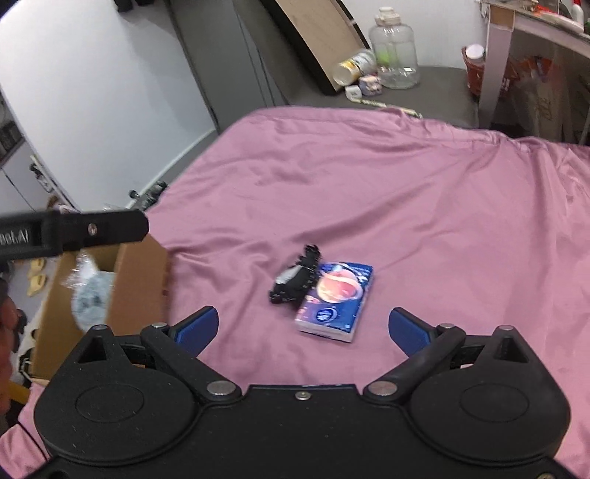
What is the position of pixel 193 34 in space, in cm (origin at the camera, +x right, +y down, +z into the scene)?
(-57.9, -110.7, 105.4)

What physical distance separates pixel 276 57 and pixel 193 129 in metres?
1.073

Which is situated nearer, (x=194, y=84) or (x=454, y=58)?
(x=454, y=58)

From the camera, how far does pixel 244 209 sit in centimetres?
38.0

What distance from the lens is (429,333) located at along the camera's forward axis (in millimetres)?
94

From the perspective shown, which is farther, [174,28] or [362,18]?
[174,28]

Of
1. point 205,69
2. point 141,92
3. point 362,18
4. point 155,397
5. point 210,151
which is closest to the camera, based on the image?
point 155,397

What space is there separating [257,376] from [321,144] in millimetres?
341

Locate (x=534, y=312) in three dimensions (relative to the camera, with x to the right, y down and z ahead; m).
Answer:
(0.207, 0.061, 0.175)

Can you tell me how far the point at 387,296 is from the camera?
0.249 metres

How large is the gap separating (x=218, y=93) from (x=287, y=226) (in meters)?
1.387

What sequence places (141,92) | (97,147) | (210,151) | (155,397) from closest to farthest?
(155,397), (210,151), (97,147), (141,92)

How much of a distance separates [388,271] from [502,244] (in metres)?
0.135

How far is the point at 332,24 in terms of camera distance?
0.672 meters

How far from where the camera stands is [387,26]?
512 millimetres

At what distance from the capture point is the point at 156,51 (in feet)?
3.388

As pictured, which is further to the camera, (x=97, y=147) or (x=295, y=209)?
(x=97, y=147)

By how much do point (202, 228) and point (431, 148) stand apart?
0.355 m

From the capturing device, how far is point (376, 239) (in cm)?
29.4

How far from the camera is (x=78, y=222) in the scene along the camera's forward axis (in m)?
0.097

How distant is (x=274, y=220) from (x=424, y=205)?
0.187 meters

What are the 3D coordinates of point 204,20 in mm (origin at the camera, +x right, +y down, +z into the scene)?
(-480, -1096, 951)

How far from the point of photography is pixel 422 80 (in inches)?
24.63
